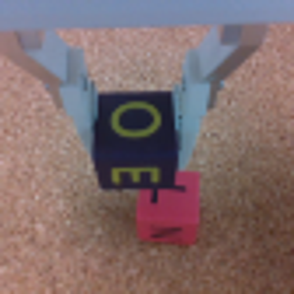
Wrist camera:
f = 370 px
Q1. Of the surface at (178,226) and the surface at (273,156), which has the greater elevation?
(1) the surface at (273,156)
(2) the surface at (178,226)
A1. 2

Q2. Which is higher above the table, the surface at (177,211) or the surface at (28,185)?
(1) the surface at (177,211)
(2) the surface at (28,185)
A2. 1

